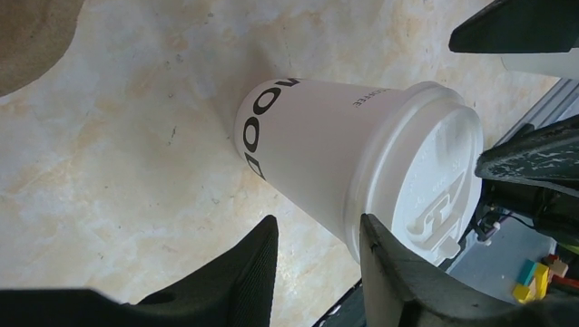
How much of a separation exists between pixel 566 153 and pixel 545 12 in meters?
0.08

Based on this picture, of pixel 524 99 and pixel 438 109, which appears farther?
pixel 524 99

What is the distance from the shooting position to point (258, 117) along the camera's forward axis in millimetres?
216

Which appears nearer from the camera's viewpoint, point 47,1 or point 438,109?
point 47,1

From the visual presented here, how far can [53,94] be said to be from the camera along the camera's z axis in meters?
0.18

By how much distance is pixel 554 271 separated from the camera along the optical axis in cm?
79.3

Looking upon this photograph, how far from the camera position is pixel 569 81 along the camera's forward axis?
23.03 inches

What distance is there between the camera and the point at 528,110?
521 millimetres

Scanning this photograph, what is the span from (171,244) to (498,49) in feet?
0.69

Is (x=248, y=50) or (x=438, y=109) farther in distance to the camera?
(x=248, y=50)

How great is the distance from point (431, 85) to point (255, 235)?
0.10 metres

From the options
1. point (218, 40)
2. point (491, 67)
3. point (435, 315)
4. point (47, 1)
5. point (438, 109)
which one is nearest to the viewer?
point (435, 315)

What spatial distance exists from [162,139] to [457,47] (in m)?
0.16

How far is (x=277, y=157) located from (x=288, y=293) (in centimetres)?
16.4

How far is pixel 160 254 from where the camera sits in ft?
0.77

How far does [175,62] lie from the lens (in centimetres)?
20.7

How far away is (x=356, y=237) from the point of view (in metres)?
0.15

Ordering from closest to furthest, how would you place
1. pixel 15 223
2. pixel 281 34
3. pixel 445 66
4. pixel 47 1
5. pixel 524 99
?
pixel 47 1 < pixel 15 223 < pixel 281 34 < pixel 445 66 < pixel 524 99

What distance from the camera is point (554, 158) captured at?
139mm

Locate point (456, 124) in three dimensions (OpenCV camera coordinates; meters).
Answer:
(0.069, -0.016, 0.157)

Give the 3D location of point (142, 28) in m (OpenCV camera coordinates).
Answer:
(-0.069, -0.064, 0.192)

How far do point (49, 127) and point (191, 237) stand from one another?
3.96 inches

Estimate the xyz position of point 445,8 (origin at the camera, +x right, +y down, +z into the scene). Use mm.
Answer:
(135, -134, 332)
